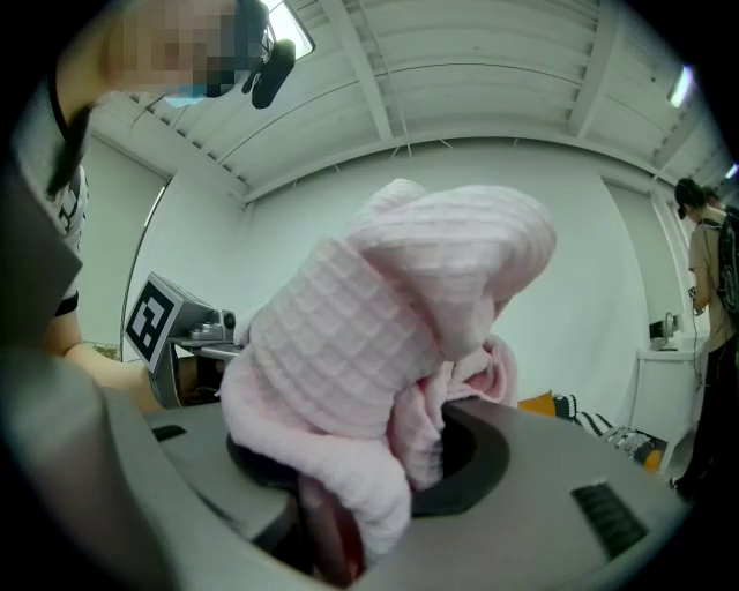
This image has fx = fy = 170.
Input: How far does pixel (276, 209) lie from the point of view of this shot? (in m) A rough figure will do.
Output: Depth: 1.80m.
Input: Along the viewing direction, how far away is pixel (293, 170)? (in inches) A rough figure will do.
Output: It's 63in away.
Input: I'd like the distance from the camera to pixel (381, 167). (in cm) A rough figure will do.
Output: Depth: 146cm.
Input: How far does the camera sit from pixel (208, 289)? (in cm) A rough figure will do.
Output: I'd say 154cm.
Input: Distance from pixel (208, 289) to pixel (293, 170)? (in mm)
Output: About 1625mm.
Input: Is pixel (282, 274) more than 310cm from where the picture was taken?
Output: no
